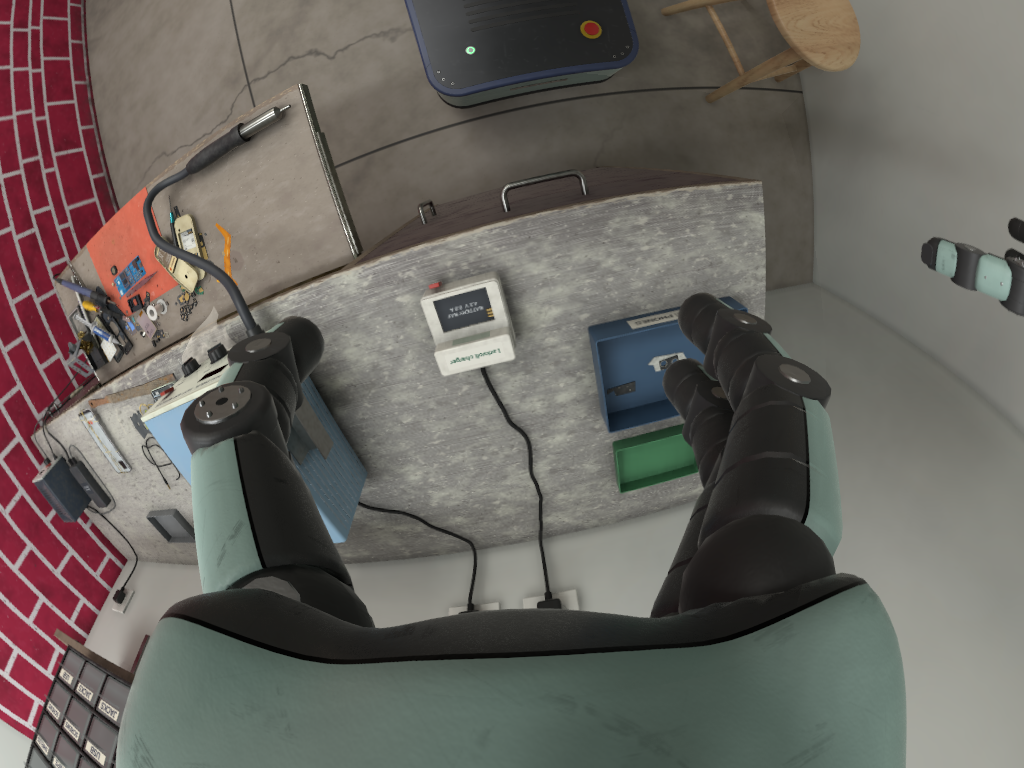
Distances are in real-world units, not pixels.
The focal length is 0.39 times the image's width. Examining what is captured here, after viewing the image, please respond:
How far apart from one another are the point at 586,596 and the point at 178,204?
2.863ft

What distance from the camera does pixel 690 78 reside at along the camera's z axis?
2.823 ft

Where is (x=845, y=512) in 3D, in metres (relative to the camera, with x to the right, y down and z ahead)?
(0.566, 0.218, 0.486)

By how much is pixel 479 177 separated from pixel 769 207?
96.3 centimetres

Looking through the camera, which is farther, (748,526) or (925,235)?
(925,235)

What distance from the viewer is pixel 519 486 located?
0.58 m

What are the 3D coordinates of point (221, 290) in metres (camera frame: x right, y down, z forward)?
(-0.456, -0.147, 0.500)

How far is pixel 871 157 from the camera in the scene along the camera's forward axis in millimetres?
688

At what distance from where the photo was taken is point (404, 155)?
0.98m

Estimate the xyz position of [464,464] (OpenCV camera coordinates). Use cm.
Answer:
(-6.7, 11.3, 55.2)

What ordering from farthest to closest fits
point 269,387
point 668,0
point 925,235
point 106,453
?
point 668,0
point 925,235
point 106,453
point 269,387

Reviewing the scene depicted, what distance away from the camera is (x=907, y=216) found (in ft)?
2.10

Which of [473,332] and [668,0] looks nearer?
[473,332]

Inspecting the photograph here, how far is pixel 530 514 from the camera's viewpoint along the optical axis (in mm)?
613

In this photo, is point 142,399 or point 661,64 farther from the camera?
point 661,64

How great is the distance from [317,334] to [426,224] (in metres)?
0.50

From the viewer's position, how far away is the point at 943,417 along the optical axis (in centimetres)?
52.1

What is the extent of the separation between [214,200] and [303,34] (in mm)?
836

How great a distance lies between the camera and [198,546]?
0.05 m

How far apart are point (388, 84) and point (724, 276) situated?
1.03 meters

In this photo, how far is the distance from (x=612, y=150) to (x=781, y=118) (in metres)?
0.64

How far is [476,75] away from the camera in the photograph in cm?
67.7

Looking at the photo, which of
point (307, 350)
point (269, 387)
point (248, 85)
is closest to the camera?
point (269, 387)
